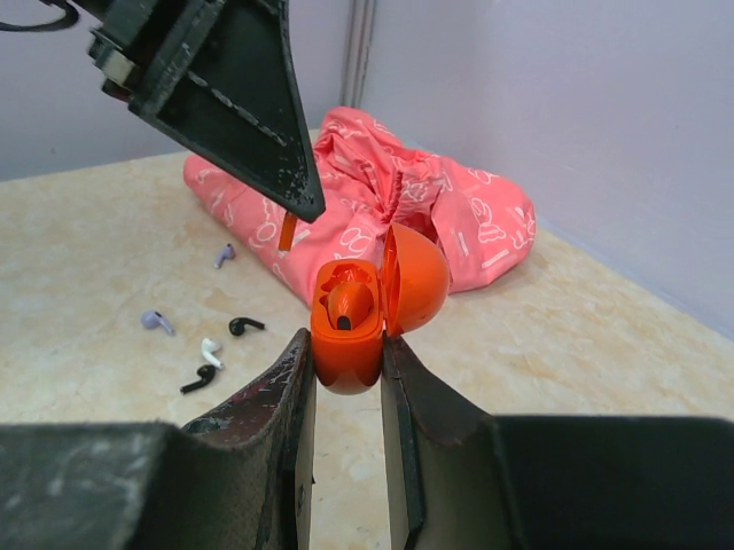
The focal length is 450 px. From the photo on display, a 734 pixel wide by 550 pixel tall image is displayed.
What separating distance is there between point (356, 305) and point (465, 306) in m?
0.389

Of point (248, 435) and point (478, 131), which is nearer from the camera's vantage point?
point (248, 435)

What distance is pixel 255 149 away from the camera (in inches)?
7.38

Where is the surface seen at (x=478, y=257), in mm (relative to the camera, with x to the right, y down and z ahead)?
(127, -24, 511)

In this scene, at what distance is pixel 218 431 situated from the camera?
0.072 metres

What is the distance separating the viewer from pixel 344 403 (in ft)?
1.233

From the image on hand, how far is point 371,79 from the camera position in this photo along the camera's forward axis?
86.6cm

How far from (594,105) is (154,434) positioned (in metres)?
0.654

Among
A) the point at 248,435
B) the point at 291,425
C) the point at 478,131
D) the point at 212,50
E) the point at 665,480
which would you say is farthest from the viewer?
the point at 478,131

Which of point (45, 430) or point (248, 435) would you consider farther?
point (248, 435)

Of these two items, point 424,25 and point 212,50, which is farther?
point 424,25

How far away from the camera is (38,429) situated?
0.109ft

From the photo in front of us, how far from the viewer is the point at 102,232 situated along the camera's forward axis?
500 millimetres

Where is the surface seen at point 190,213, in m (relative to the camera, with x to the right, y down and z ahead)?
(-0.217, -0.080, 0.552)

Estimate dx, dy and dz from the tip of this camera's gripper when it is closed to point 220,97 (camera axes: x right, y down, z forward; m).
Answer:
(-0.053, -0.091, 0.025)

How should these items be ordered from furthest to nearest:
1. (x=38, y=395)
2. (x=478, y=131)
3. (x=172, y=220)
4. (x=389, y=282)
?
(x=478, y=131) → (x=172, y=220) → (x=38, y=395) → (x=389, y=282)

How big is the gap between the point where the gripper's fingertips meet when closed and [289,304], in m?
0.316

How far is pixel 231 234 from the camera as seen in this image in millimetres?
531

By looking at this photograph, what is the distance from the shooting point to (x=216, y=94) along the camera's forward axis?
0.174 m

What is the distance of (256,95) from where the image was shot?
0.593 feet

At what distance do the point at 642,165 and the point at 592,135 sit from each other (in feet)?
0.244

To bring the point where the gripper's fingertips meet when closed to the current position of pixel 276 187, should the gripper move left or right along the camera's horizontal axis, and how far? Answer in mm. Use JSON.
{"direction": "left", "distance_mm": 35}

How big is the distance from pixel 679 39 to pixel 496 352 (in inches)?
15.39

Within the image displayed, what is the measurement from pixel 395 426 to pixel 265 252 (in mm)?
392

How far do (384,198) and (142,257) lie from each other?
278 millimetres

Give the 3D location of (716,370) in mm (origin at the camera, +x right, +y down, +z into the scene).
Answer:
(374, 98, 475)

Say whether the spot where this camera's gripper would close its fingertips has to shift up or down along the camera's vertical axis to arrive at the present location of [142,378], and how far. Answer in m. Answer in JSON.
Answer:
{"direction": "down", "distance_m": 0.062}
